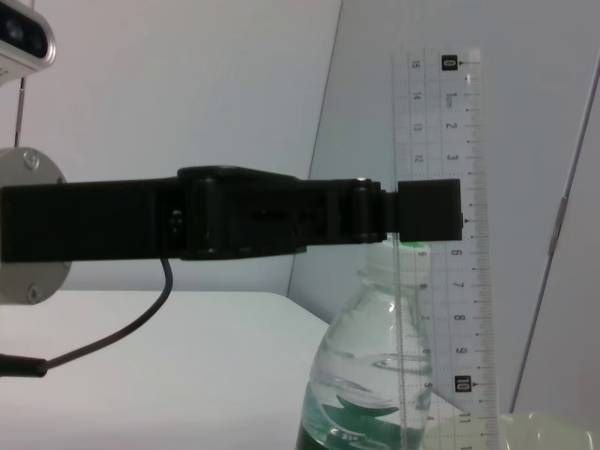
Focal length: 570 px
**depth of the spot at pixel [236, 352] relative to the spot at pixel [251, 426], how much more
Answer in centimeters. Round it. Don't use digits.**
Thirteen centimetres

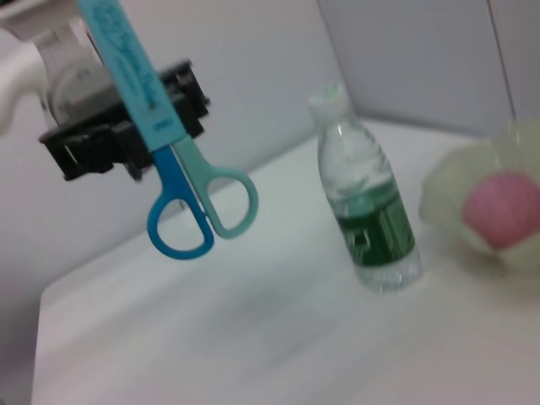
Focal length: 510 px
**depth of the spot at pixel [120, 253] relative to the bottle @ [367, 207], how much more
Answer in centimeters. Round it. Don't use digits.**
Thirty-nine centimetres

